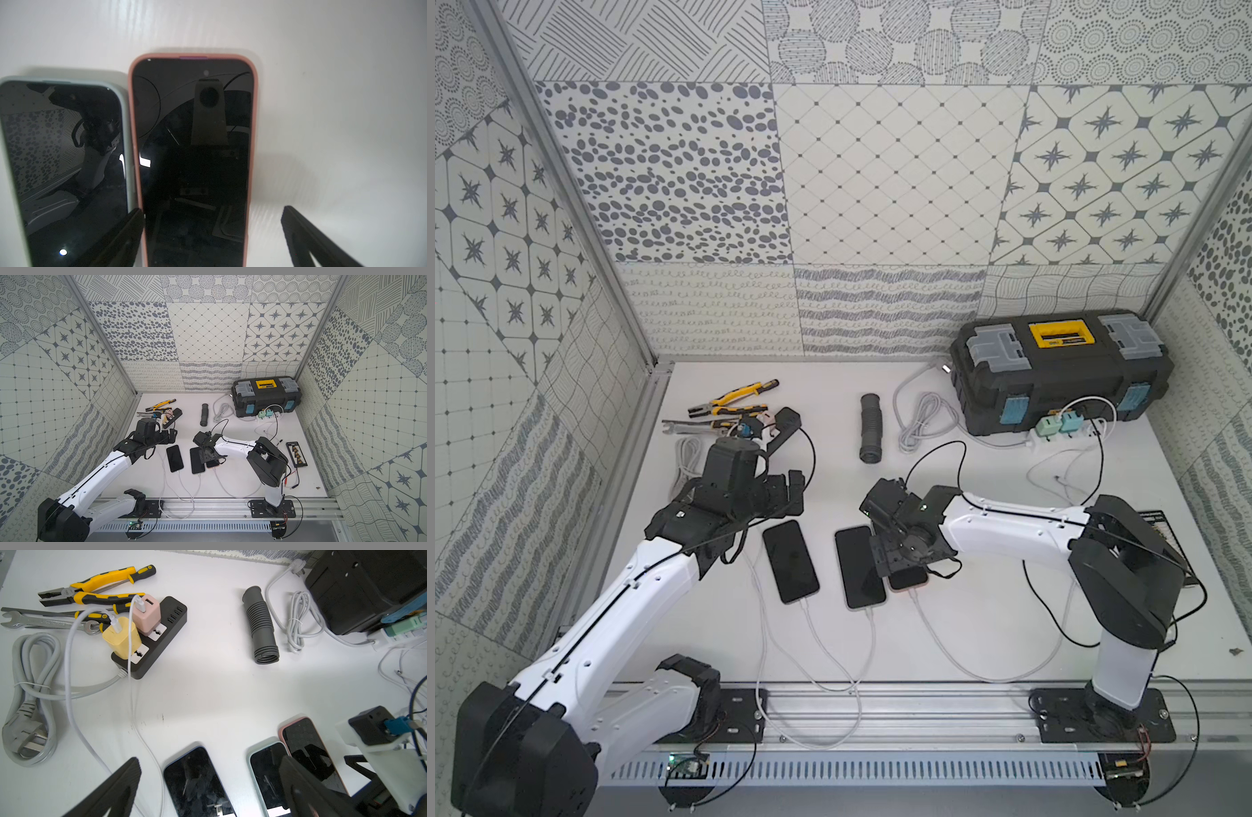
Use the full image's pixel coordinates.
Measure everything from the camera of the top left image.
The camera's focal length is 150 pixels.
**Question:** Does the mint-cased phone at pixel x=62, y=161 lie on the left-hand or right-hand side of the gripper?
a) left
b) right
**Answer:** a) left

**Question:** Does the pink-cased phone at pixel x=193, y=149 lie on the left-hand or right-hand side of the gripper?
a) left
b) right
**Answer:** a) left

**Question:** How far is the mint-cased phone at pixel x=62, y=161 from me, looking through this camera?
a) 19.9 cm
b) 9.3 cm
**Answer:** b) 9.3 cm

